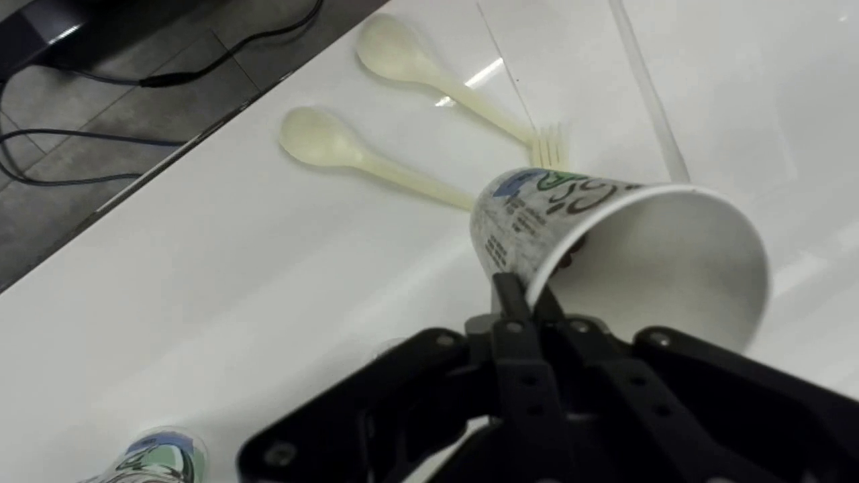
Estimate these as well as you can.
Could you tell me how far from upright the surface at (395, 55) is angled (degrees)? 88°.
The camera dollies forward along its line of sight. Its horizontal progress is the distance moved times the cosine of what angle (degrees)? 70°.
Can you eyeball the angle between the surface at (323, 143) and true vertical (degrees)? 88°.
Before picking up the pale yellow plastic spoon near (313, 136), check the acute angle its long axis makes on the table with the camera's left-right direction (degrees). 18°.
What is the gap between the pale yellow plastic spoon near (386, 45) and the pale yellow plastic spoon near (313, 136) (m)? 0.038 meters.
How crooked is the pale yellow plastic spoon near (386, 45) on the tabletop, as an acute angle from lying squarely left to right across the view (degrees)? 26°.
